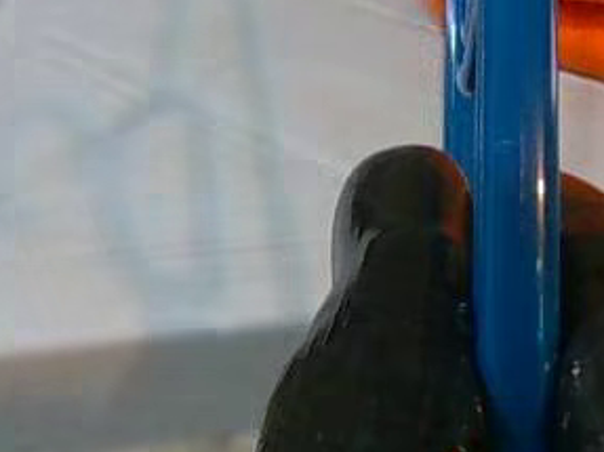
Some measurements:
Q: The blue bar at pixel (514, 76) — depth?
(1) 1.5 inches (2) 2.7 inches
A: (2)
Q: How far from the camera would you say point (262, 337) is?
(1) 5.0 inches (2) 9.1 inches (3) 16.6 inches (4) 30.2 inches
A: (2)
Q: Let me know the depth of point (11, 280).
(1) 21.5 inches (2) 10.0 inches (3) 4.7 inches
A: (2)
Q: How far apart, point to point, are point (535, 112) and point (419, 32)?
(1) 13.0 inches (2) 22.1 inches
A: (1)
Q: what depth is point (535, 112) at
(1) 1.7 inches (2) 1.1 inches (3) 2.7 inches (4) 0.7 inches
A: (3)
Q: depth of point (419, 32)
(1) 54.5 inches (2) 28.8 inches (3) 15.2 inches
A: (3)
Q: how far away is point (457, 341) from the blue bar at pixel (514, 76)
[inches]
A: 0.9 inches
